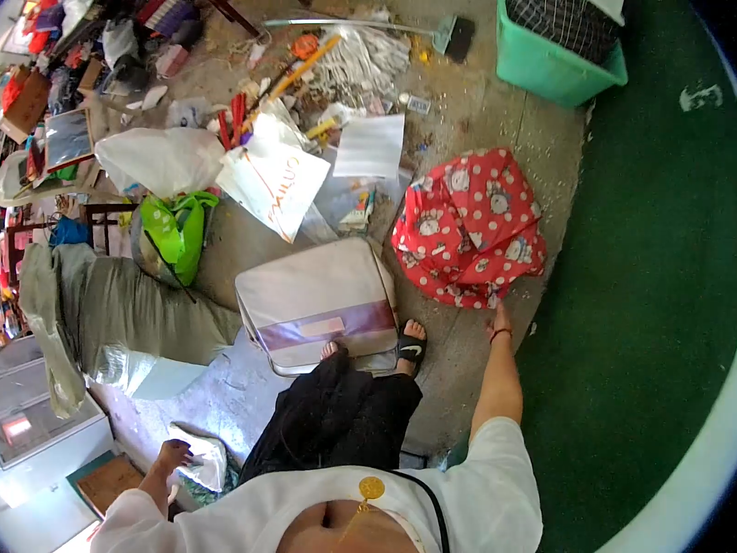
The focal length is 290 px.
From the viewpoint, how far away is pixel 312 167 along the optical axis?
3.443 feet

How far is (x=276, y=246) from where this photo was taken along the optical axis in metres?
1.261

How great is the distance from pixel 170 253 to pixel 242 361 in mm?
660

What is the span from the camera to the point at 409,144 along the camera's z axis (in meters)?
1.034

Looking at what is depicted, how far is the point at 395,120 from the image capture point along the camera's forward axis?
0.981 m

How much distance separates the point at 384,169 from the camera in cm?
100.2

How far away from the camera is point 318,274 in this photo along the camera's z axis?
1039mm

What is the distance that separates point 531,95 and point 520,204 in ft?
2.118

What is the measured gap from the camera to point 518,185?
797mm

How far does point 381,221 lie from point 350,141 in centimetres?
34.4

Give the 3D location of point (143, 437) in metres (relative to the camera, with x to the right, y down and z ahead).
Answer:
(-2.136, 1.601, 1.758)

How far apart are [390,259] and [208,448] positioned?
173.7cm

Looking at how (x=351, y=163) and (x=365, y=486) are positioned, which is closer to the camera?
(x=365, y=486)

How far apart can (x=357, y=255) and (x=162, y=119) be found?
174.2 centimetres

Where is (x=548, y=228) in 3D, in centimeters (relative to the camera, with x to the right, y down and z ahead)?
(73.0, -19.1, 96.9)

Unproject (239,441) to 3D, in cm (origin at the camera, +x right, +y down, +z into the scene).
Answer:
(-77.6, 103.1, 141.1)

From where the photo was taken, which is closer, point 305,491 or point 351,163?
point 305,491

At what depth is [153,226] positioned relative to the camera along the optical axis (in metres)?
1.011

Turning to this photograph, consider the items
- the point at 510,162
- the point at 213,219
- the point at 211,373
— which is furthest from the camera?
the point at 211,373

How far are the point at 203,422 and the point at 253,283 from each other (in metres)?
1.199

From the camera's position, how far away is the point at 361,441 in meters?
0.574

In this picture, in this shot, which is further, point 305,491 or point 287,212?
point 287,212

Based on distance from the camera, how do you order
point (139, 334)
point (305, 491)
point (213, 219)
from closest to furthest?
1. point (305, 491)
2. point (139, 334)
3. point (213, 219)
